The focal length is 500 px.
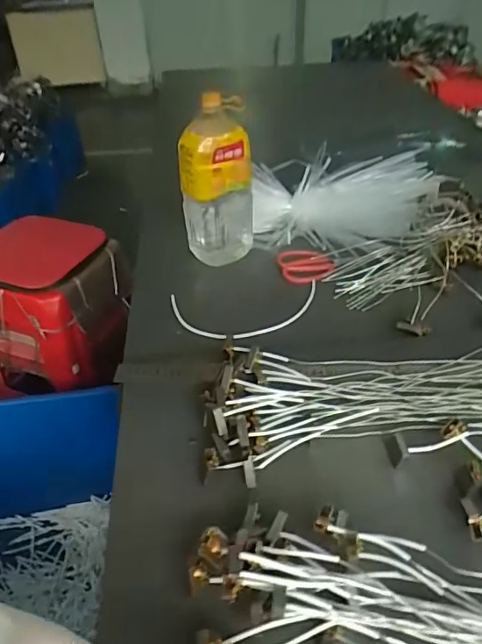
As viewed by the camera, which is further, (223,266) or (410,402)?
(223,266)

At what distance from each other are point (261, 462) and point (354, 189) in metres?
0.663

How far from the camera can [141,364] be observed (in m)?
0.756

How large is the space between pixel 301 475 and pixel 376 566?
12.1 centimetres

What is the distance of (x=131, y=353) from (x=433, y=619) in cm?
52.8

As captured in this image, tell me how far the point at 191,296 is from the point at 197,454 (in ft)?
1.777

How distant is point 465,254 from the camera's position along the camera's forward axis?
932mm

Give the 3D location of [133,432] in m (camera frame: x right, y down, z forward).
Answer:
(-0.138, 0.142, 0.647)

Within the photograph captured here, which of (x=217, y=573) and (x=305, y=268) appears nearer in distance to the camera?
(x=217, y=573)

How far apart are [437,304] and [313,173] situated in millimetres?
399

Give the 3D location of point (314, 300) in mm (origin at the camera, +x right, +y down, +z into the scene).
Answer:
(127, -37, 876)

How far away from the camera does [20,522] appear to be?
1.022 m

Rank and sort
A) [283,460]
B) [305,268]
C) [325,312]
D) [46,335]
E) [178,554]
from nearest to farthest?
[178,554] < [283,460] < [325,312] < [305,268] < [46,335]

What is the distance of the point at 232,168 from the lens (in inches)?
33.82

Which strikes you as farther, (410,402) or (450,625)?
(410,402)

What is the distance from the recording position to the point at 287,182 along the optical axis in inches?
42.55

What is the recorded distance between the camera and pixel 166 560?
507 mm

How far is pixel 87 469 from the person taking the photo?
0.966 meters

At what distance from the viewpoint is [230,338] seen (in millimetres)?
758

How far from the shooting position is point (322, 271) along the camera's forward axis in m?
0.946

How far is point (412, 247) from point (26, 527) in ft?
3.046

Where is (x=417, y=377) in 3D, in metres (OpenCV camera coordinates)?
(0.243, 0.077, 0.693)

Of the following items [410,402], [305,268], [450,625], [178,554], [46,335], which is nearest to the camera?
[450,625]
